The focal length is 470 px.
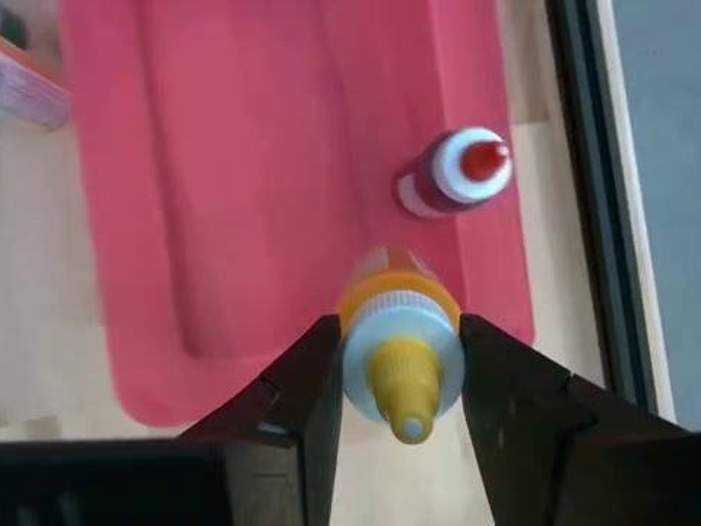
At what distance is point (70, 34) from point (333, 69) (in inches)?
5.62

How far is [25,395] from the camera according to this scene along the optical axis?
265 mm

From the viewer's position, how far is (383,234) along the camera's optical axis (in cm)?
27.5

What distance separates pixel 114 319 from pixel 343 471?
157 millimetres

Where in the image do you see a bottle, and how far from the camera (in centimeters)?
(400, 351), 9.3 centimeters

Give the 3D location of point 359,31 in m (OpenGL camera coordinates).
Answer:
(0.006, 0.132, -0.269)

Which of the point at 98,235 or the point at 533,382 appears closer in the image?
the point at 533,382

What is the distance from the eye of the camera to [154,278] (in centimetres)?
26.7

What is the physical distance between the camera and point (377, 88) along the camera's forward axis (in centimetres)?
27.1

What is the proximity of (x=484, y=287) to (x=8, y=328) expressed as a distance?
10.55 inches

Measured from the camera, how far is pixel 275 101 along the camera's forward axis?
26.8 cm

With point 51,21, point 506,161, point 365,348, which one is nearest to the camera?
point 365,348

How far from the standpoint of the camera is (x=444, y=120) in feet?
0.90

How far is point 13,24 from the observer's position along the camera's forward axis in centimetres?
24.9

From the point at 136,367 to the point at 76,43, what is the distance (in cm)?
18.0

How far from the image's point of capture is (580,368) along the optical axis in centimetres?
28.6

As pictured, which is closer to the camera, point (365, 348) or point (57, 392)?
point (365, 348)

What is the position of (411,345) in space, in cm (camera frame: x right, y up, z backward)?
(1.2, -1.6, -9.5)
